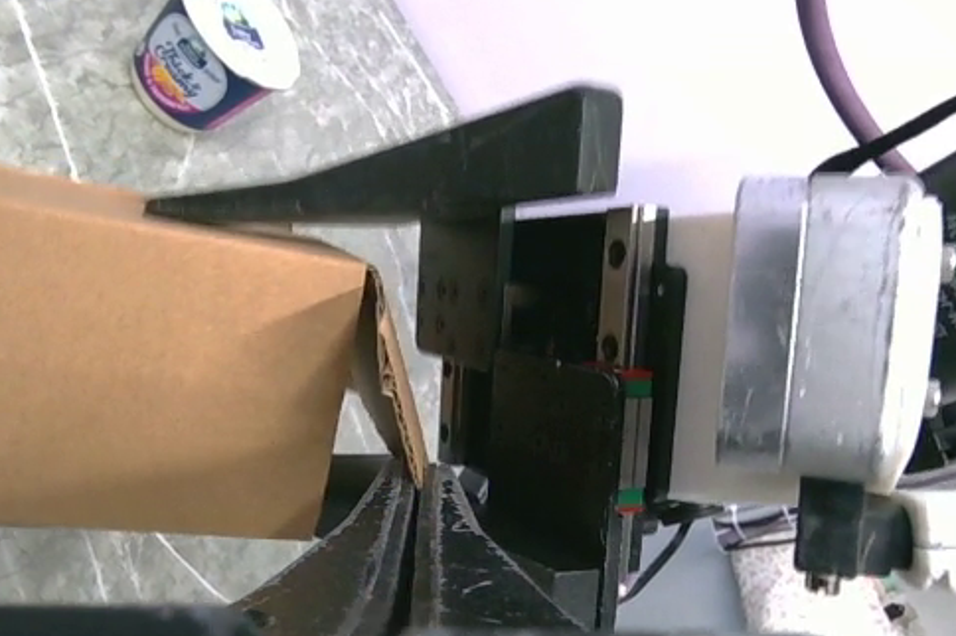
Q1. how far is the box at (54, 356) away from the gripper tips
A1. Around 6.8 cm.

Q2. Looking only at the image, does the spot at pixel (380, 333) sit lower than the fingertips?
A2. No.

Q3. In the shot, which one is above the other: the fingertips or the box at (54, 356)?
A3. The box at (54, 356).

